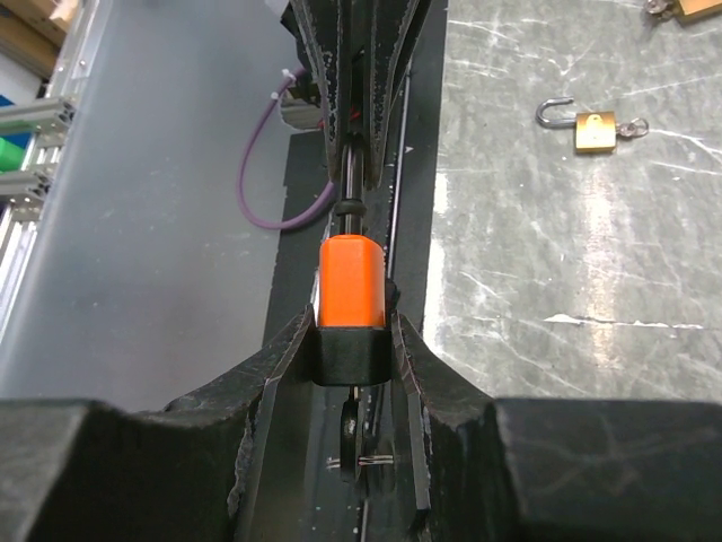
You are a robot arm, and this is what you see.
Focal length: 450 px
The z-distance from the camera to point x=592, y=50 is 42.5 cm.
In terms of distance to the camera, between point x=630, y=386 and point x=56, y=130 the larger belongs to point x=56, y=130.
The depth of point x=557, y=282 is 37.2 cm.
The range from the camera to point x=610, y=364 is 34.1 cm.
